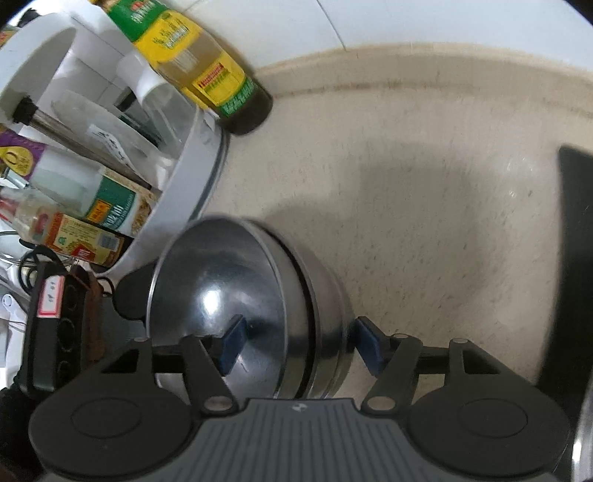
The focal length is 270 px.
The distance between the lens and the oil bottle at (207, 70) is 22.3cm.
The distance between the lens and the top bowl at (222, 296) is 17.2cm.
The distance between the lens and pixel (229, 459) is 3.9cm.
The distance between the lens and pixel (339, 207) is 21.7cm.
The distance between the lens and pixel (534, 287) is 12.7cm.
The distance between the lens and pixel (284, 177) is 25.6cm.
